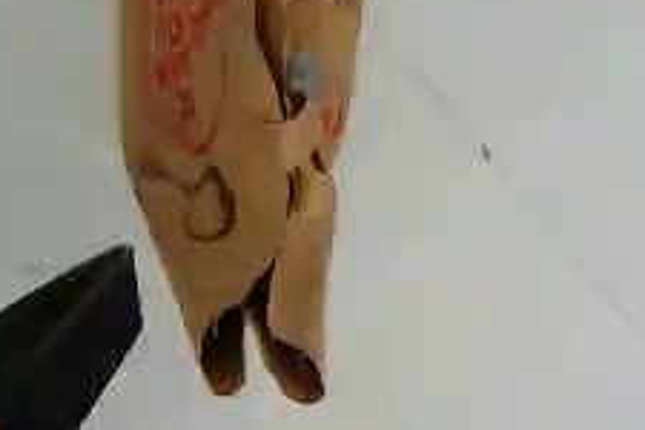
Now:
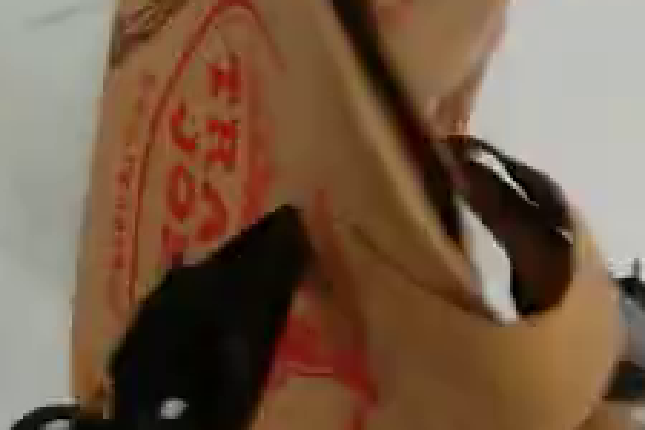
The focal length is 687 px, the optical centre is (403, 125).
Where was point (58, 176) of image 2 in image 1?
[98, 46]
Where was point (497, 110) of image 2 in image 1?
out of view
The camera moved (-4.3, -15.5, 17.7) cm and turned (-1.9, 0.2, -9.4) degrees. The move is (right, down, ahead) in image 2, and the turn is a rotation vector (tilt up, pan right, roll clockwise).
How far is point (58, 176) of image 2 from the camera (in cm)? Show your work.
In image 1: (98, 46)
Lens distortion: small
Without the rotation = (98, 46) rotated by (1.9, -0.2, 9.4) degrees = (112, -27)
Disparity in y = -27 − 176 = -203 px
Pixels from centre = -27 − 125 = -152 px
Depth = (focal length × move down − pixels from centre × move ahead) ÷ disparity = (687 × (-15.5) − (-152) × 17.7) ÷ (-203) = (-10648.5 − (-2690.4)) ÷ (-203) = -7958.1 ÷ (-203) = 39.2 cm
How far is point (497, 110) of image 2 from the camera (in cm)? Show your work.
In image 1: out of view, so can't triangulate
Estimated depth ≈ 41.9 cm
